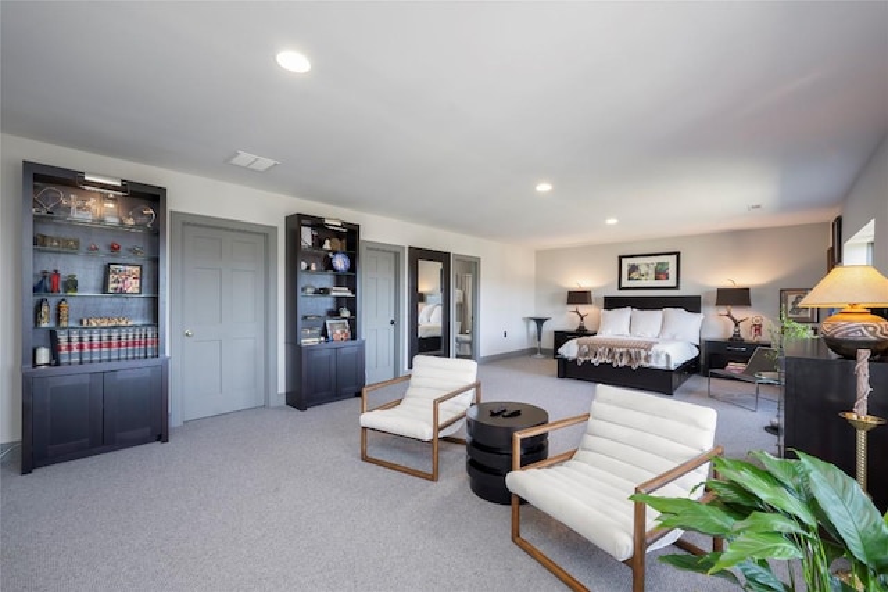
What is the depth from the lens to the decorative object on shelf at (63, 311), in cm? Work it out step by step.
Opposite edges: (63, 298), (63, 327)
Physical size across the view: about 24.5 cm
Size in pixels = 327 - 298 = 29 px
Focal length: about 400 px
Depth = focal length * physical size / size in pixels = 400 * 24.5 / 29 = 337.9 cm
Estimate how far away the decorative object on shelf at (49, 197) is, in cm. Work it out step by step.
Opposite edges: (32, 199), (66, 199)
Physical size across the view: about 27.4 cm
Size in pixels = 66 - 32 = 34 px
Depth = focal length * physical size / size in pixels = 400 * 27.4 / 34 = 322.4 cm
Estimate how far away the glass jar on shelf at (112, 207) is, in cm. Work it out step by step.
Opposite edges: (108, 194), (112, 224)
Physical size across the view: about 27.9 cm
Size in pixels = sqrt((112 - 108)^2 + (224 - 194)^2) = 30 px
Depth = focal length * physical size / size in pixels = 400 * 27.9 / 30 = 372.0 cm
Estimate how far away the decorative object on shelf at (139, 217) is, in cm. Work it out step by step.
Opposite edges: (122, 218), (156, 218)
Physical size across the view: about 31.8 cm
Size in pixels = 156 - 122 = 34 px
Depth = focal length * physical size / size in pixels = 400 * 31.8 / 34 = 374.1 cm
